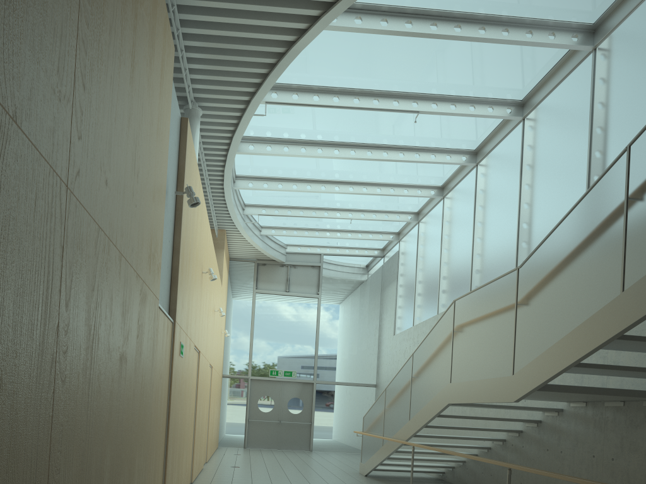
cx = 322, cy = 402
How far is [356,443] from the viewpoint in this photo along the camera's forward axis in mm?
16545

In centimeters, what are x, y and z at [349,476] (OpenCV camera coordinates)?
(52, 144, 1044)

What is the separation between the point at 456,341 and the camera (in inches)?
249

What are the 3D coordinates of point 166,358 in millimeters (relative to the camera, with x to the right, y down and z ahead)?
(-1487, -412, 5083)

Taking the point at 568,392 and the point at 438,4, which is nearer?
the point at 568,392

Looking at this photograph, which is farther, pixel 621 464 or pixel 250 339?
pixel 250 339

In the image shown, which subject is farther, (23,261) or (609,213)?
(609,213)

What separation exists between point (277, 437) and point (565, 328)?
12640 mm

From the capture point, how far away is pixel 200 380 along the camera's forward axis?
8.54m

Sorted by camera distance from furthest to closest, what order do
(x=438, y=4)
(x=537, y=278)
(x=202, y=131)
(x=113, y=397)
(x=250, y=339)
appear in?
(x=250, y=339)
(x=202, y=131)
(x=438, y=4)
(x=537, y=278)
(x=113, y=397)

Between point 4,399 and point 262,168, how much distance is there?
33.1 ft

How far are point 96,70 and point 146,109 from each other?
114 centimetres

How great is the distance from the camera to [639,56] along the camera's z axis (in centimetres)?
580

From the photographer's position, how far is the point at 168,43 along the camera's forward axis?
409 centimetres

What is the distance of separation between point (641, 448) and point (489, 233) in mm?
5176

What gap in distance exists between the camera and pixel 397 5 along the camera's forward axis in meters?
6.11

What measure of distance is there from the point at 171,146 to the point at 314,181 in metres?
6.79

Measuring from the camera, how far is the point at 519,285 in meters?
4.91

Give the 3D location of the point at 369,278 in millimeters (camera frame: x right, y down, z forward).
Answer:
(1441, -3858, 16654)

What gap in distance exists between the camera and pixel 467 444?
9.57 m

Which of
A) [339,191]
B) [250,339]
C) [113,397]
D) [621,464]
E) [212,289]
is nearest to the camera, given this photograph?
[113,397]

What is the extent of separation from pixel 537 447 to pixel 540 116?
4.81 m

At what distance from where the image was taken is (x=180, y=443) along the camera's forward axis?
6393 millimetres
